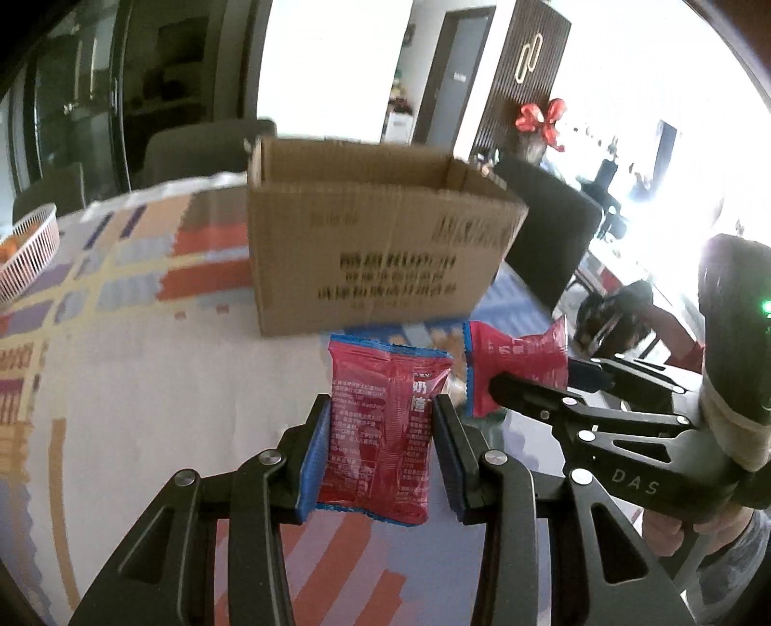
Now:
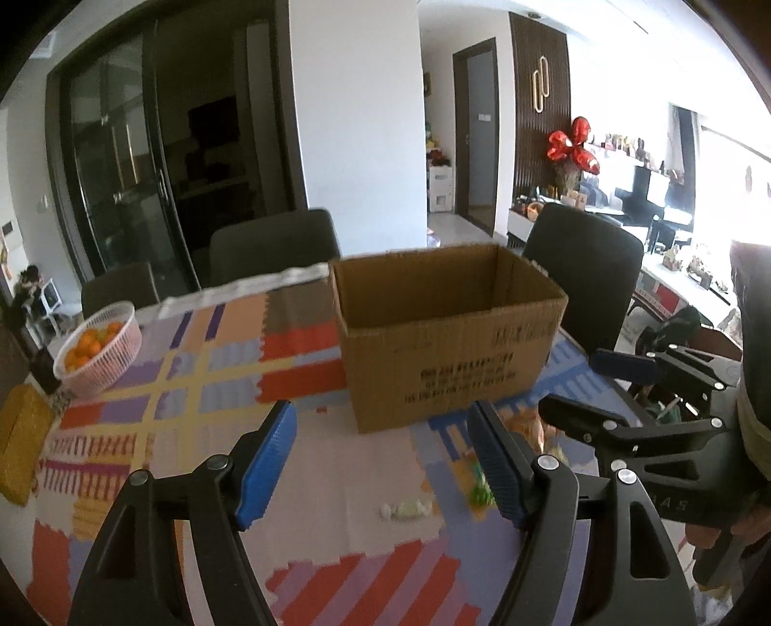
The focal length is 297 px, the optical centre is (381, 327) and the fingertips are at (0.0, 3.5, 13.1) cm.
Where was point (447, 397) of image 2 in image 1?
[371, 300]
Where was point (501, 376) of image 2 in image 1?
[439, 287]
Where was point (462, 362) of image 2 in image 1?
[394, 253]
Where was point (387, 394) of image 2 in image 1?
[297, 282]
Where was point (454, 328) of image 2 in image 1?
[389, 203]
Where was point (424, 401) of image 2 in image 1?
[342, 301]
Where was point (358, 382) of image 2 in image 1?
[264, 259]
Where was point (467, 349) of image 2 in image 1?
[402, 236]
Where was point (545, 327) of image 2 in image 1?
[497, 235]
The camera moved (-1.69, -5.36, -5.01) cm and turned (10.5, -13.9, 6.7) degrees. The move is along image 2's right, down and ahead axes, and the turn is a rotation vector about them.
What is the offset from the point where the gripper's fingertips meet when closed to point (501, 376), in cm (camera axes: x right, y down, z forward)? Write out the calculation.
Same point in image 1: (439, 287)
Lens distortion: too large to triangulate
Estimated depth ≈ 30.6 cm
Right of the camera ≈ 13.3 cm
Down from the camera ≈ 5.5 cm
Offset = (right, down, depth) - fingertips = (13.3, 5.5, 30.6) - (0.0, 3.5, 13.1) = (13.3, 2.0, 17.5) cm
Between the fingers? no
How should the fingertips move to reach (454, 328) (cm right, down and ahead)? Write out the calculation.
Same point in image 1: (389, 203)
Lens distortion: too large to triangulate
Estimated depth ≈ 24.6 cm
Right of the camera = (x - centre x) × depth / focal length = (454 - 381) × 24.6 / 297 = 6.0 cm
Down from the camera = (y - centre y) × depth / focal length = (328 - 327) × 24.6 / 297 = 0.1 cm
Offset = (right, down, depth) - fingertips = (6.0, 0.1, 24.6) - (0.0, 3.5, 13.1) = (6.0, -3.4, 11.5) cm
Between the fingers? no
